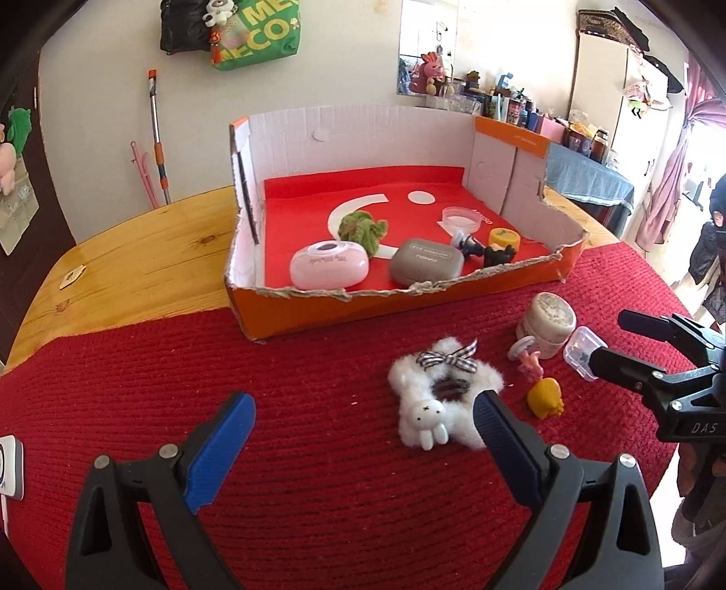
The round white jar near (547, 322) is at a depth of 0.139 m.
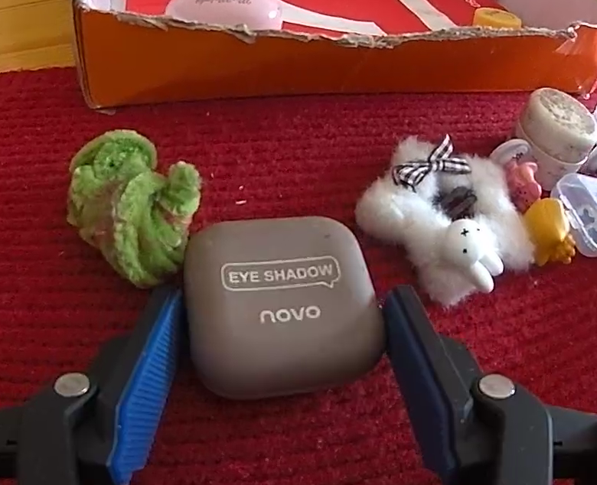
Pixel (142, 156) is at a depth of 0.127 m.
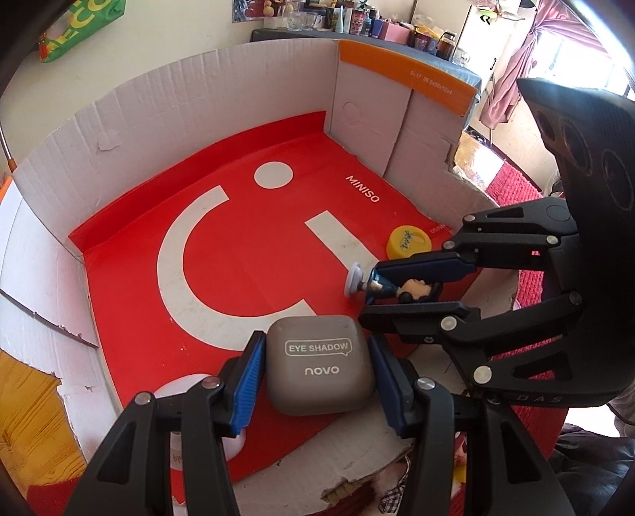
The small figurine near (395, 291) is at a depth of 0.127 m.
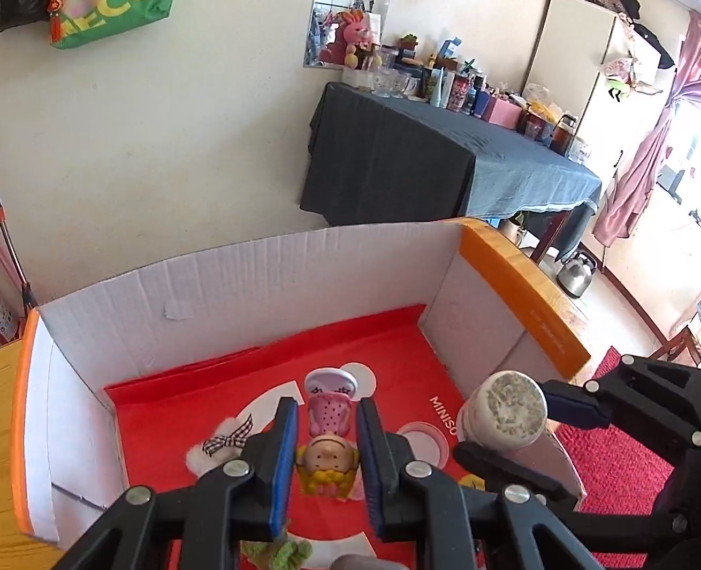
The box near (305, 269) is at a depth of 0.193 m.
